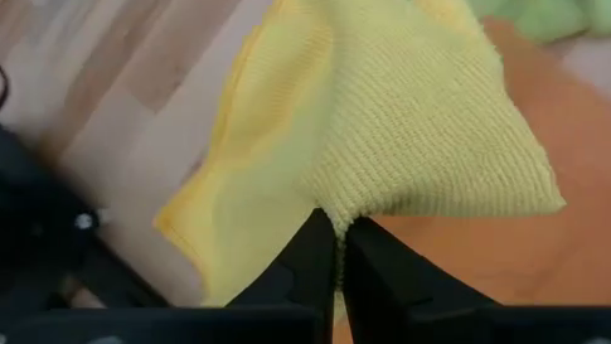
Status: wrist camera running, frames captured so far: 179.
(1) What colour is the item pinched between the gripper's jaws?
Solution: Yellow
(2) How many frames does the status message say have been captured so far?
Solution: The status message says 179 frames have been captured.
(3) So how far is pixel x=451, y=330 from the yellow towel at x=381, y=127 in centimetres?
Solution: 6.6
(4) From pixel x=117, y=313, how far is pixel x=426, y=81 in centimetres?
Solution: 9.5
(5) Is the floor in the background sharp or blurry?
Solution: Blurry
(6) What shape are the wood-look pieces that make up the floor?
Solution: They are long rectangular strips.
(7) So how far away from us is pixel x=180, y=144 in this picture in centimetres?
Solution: 28.8
